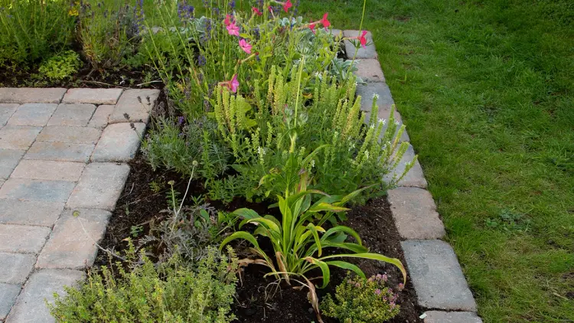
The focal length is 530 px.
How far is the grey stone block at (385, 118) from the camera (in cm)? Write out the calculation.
Opposite edges: (364, 112), (408, 137)
Real span ≈ 36.4 cm
Span in the image = √((408 - 364)² + (137 - 112)²) = 51 px
Depth = focal length × real span / span in the image = 530 × 36.4 / 51 = 378.3 cm
